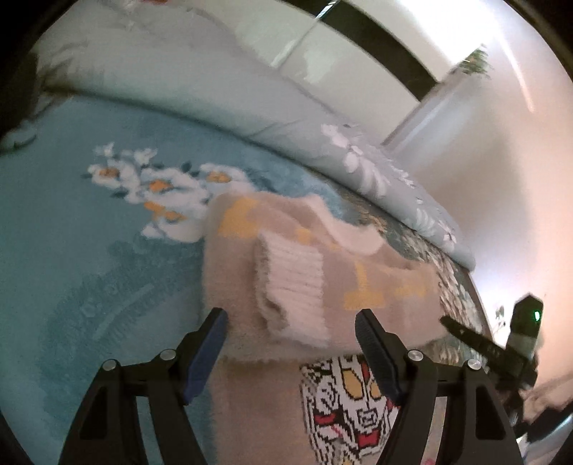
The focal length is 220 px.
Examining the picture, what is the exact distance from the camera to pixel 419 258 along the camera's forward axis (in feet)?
1.504

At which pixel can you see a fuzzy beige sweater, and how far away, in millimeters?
(236,283), 136 millimeters

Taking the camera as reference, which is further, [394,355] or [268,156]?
[268,156]

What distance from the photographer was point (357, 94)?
123.9cm

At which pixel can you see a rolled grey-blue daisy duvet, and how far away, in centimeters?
[179, 89], 25.1 centimeters

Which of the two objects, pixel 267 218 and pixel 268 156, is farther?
pixel 268 156

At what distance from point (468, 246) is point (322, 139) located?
0.849 m

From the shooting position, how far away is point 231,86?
314 millimetres

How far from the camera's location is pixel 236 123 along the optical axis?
0.307 meters

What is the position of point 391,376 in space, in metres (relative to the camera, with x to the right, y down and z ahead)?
(0.038, 0.046, 0.065)

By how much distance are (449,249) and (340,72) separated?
132.6 centimetres

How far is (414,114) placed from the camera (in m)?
2.505

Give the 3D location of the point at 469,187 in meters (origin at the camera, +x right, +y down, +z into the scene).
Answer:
(1.884, -0.651, 1.655)

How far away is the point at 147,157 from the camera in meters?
0.202

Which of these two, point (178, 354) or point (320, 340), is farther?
point (320, 340)

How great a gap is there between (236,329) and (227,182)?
186 mm

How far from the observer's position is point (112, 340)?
98 millimetres

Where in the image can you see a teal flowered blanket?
(72, 250)

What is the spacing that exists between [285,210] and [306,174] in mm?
192

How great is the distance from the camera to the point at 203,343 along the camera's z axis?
0.262 feet
